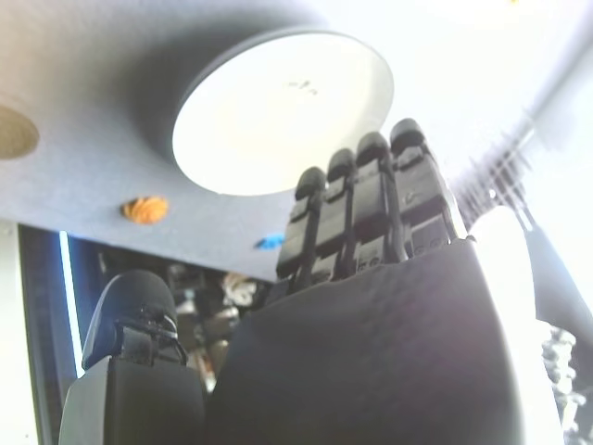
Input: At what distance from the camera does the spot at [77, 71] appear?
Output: 6.9in
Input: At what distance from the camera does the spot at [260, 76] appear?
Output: 9.0in
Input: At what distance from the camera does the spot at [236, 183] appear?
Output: 12.4in
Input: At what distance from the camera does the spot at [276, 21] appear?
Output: 7.7in
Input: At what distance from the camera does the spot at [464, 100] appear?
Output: 14.5in
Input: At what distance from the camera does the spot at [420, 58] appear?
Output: 10.9in
